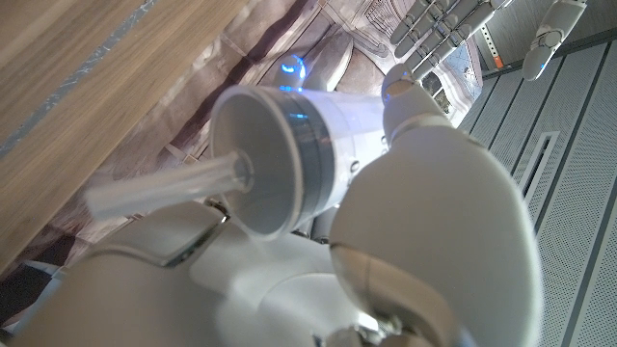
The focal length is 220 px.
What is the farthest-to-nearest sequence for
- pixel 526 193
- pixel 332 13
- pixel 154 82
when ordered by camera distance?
1. pixel 526 193
2. pixel 332 13
3. pixel 154 82

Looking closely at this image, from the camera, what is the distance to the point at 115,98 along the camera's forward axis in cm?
35.0

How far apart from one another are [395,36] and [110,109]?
1.496ft

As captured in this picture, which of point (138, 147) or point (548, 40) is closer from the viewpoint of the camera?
point (548, 40)

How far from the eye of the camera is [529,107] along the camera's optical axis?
150.5 cm

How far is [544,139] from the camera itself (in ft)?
4.346

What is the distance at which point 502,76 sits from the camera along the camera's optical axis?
1833 mm

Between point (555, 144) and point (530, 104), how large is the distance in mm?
400

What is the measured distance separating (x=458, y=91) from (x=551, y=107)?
1.047 m

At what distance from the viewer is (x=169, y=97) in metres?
0.502

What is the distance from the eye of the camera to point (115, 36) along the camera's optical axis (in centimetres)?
26.3

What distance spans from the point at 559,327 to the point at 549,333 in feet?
0.134

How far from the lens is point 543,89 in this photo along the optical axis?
1.513 m

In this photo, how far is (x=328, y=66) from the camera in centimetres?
61.6

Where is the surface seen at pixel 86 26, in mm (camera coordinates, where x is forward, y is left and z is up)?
(223, 233, 148)

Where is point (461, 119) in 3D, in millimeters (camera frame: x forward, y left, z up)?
(940, -650, 251)

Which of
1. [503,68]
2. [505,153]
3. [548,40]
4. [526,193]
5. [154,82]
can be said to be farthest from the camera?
[503,68]

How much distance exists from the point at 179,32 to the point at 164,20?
0.197ft

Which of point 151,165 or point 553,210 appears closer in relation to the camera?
point 151,165

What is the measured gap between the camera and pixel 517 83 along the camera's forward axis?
1.690 metres

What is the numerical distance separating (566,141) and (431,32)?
5.376 feet

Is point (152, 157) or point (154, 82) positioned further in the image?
point (152, 157)

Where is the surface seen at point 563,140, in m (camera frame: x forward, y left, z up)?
(1.250, -1.457, 0.220)
